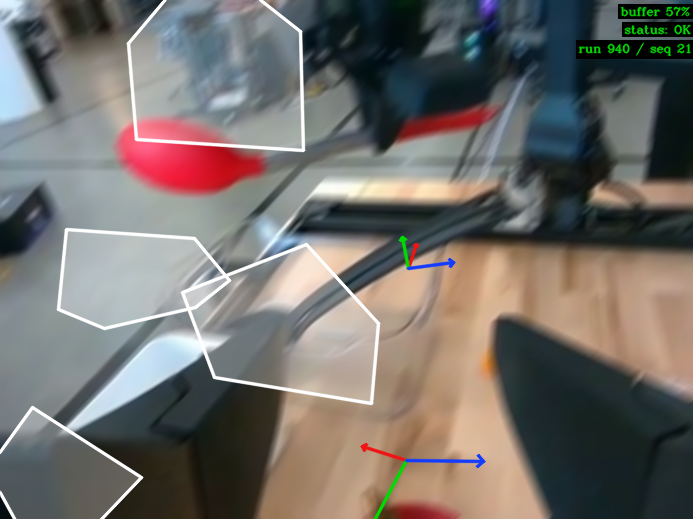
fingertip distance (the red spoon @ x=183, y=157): 11in.
